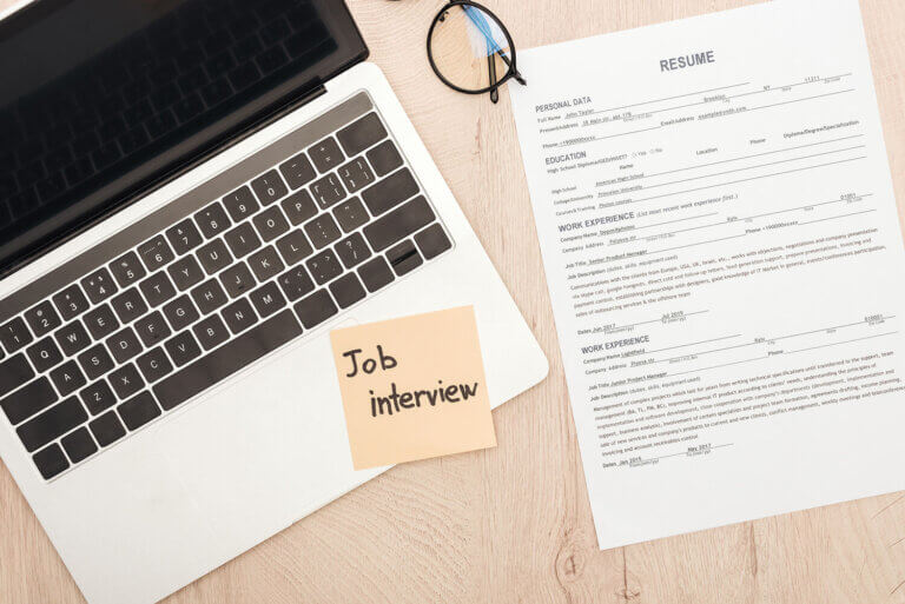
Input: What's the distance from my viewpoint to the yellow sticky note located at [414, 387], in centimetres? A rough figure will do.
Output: About 45 cm.
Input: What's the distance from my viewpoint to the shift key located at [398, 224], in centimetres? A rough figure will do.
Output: About 44 cm.
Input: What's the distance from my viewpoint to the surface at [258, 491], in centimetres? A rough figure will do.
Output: About 44 cm.
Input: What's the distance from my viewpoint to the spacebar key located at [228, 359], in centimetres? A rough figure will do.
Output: About 44 cm.
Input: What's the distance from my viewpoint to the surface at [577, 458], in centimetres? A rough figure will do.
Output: About 46 cm.
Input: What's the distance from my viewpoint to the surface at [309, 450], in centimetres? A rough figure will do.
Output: About 45 cm.
